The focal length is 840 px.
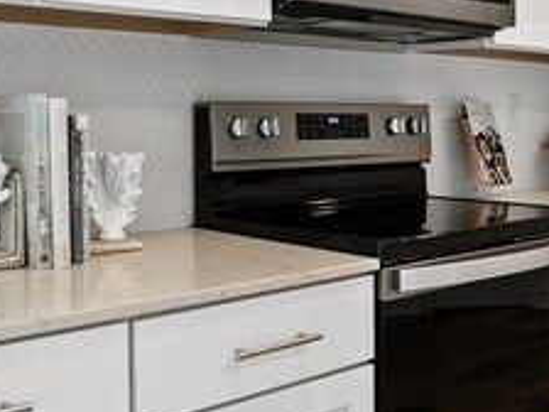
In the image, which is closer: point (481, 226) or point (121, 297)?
point (121, 297)

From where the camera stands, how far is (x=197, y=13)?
1.55 meters

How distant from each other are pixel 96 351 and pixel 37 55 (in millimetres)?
770

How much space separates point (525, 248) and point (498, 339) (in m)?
0.19

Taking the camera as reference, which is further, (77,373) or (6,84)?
(6,84)

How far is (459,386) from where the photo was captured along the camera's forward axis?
1.62m

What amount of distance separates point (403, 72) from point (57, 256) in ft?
4.00

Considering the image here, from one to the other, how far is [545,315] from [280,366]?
2.39 feet

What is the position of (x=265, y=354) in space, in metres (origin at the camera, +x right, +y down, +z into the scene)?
(-0.01, 0.23, 1.33)

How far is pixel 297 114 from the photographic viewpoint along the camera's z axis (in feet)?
6.63

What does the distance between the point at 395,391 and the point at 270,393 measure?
10.8 inches

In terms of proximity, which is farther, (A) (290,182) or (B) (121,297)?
(A) (290,182)

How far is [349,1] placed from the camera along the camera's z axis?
5.47ft

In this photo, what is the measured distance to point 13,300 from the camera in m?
1.24

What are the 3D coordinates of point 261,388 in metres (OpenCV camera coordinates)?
(-0.02, 0.28, 1.34)

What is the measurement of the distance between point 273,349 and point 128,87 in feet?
2.47

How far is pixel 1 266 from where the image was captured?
1478 mm

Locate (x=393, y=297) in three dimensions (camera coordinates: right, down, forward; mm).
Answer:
(213, 160, 1487)

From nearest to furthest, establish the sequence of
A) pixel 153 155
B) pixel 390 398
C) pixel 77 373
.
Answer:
pixel 77 373
pixel 390 398
pixel 153 155

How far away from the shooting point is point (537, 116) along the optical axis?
9.22ft

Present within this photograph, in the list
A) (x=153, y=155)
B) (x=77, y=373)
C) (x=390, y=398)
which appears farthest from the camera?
(x=153, y=155)

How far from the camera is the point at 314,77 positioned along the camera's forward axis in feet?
7.02

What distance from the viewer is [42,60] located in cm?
172
